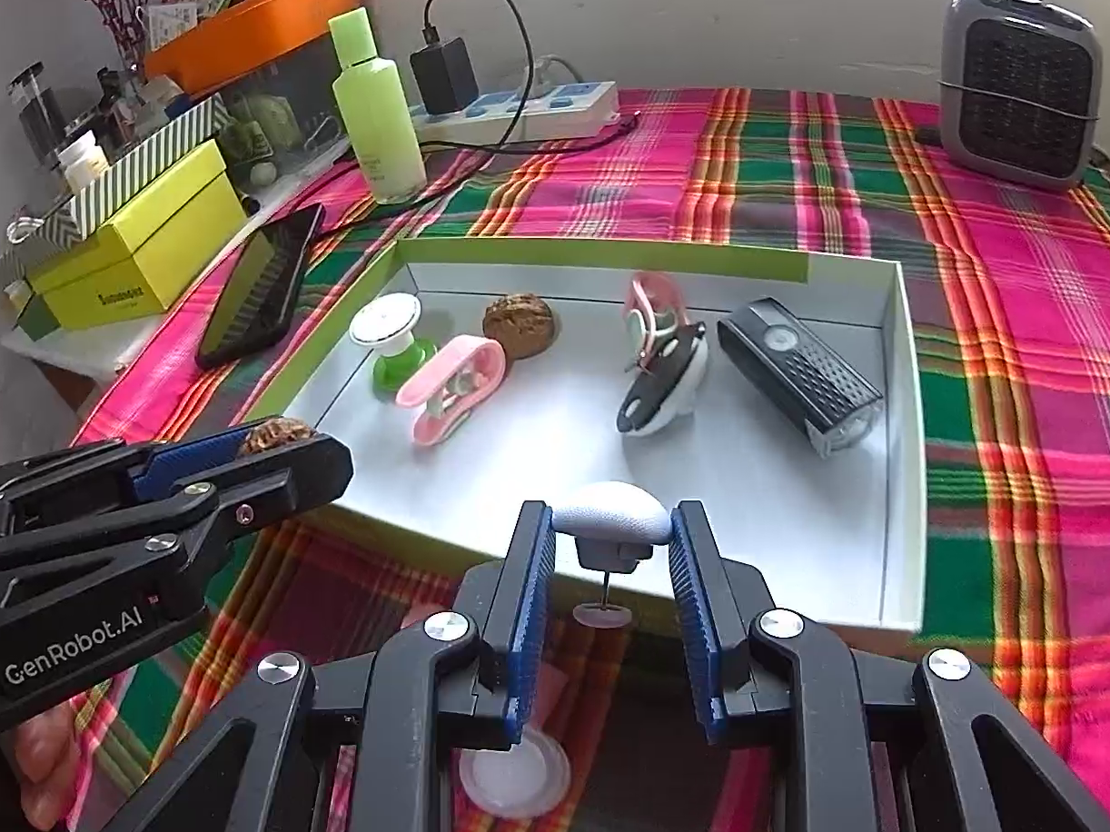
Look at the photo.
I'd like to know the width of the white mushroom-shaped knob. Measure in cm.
2.0
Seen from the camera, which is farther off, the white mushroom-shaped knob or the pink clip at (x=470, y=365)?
pink clip
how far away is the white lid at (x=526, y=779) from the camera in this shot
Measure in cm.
11.2
